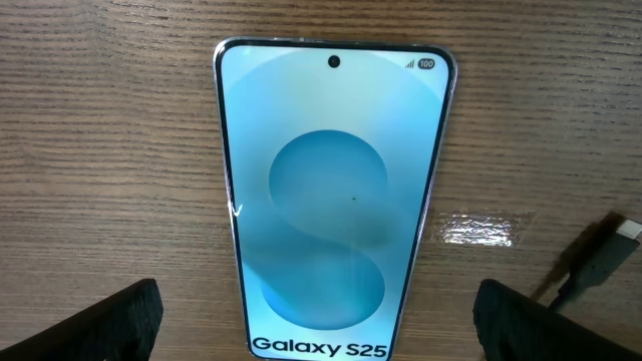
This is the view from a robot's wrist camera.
| the phone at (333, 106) distance from fingertips | 2.2 in. |
